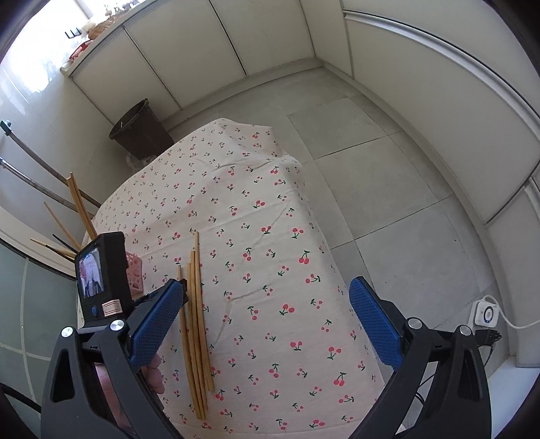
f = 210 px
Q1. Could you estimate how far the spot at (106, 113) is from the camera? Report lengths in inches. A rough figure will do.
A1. 31 in

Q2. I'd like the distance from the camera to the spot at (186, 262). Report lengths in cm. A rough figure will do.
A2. 30 cm

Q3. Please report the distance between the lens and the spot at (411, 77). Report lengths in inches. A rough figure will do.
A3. 14 in

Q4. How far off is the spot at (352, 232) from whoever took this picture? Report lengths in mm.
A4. 504 mm

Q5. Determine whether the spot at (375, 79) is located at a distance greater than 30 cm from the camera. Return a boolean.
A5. True

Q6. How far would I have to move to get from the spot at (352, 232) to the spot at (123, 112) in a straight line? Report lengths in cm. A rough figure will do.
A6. 126 cm

